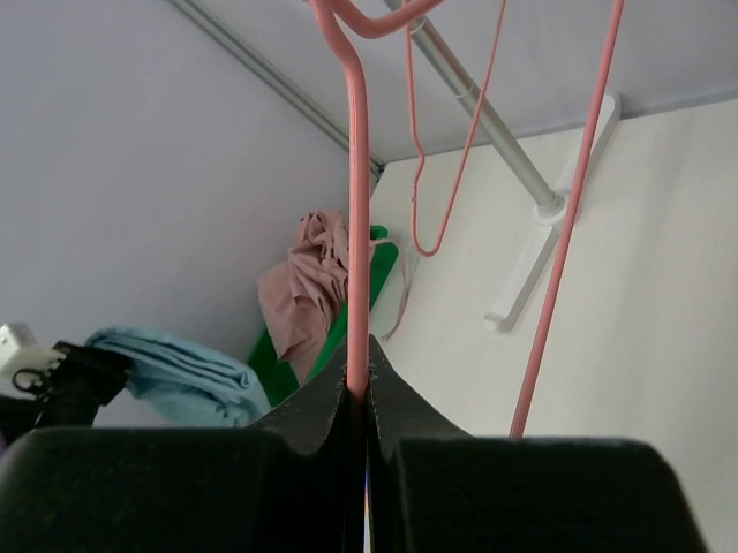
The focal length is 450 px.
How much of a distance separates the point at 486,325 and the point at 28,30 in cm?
82.9

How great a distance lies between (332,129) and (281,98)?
127 millimetres

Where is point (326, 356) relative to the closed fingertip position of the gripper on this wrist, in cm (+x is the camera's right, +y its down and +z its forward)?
(-6.8, 10.9, 62.1)

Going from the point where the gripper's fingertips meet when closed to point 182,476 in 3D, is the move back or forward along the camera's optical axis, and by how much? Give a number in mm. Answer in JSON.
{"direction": "back", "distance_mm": 118}

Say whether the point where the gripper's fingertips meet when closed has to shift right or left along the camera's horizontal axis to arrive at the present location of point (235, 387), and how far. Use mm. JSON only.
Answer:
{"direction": "left", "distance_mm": 178}

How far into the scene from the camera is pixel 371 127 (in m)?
0.955

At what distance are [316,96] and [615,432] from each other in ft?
2.668

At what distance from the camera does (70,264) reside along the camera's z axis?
0.758 metres

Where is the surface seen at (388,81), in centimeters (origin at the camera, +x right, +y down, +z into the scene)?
(3.4, -35.3, 79.6)

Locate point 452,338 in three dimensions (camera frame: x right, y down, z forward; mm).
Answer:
(120, 83, 651)

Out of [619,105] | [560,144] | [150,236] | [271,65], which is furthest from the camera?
[271,65]

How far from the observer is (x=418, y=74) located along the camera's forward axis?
2.455 feet

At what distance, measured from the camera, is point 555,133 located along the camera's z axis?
27.49 inches

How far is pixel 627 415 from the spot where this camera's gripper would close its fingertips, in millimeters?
406

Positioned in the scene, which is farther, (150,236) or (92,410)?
(150,236)

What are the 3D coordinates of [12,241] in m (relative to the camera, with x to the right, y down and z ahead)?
(-0.566, -0.062, 0.708)

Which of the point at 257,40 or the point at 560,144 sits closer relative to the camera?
the point at 560,144

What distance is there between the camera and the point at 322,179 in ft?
3.373

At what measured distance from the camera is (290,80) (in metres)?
0.926

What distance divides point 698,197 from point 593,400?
0.253m

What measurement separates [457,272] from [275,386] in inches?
17.55

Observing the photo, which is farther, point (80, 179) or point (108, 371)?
point (80, 179)

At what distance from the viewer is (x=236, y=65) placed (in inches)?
35.00

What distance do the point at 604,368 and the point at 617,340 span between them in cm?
3.3

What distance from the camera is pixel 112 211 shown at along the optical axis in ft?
2.580

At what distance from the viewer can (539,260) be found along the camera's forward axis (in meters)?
0.590

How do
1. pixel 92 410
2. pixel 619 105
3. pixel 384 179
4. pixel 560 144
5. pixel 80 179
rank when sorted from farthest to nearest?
1. pixel 384 179
2. pixel 80 179
3. pixel 560 144
4. pixel 619 105
5. pixel 92 410
